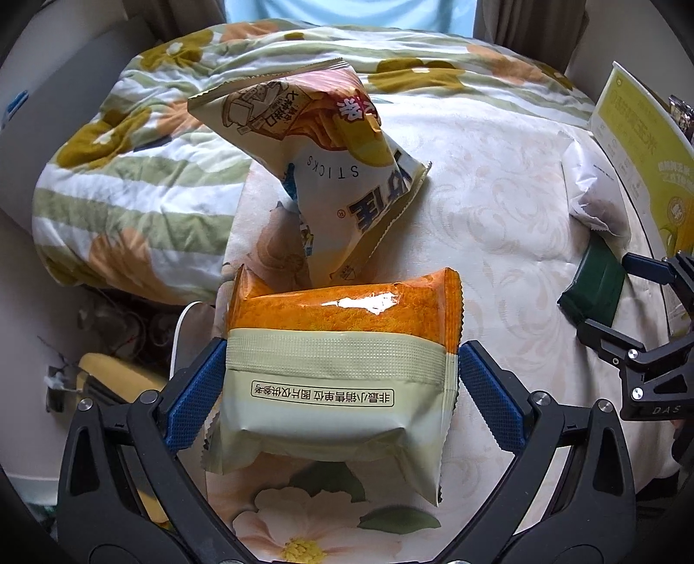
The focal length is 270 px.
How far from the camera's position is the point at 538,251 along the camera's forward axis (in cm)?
15.0

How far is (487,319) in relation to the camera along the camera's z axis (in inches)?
5.28

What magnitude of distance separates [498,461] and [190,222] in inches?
20.68

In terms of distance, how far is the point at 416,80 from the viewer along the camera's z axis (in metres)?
0.529

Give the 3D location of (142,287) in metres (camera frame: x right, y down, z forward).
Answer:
(-0.469, 0.053, 0.476)

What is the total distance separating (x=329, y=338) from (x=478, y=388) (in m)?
0.061

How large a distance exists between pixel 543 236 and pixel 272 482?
0.761 feet

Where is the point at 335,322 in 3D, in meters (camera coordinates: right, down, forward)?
(-0.004, 0.018, 0.083)

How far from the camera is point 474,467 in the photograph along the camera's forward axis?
100 millimetres

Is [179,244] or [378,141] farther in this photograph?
[179,244]

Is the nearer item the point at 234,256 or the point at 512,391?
the point at 512,391

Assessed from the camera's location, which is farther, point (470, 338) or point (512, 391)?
point (470, 338)

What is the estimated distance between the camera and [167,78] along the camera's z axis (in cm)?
57.2

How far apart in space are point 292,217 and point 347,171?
0.069 m

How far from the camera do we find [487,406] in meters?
0.077

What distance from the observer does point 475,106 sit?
0.231m

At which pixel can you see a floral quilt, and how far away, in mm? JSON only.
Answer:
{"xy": [143, 143], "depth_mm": 499}

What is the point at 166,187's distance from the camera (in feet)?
1.502
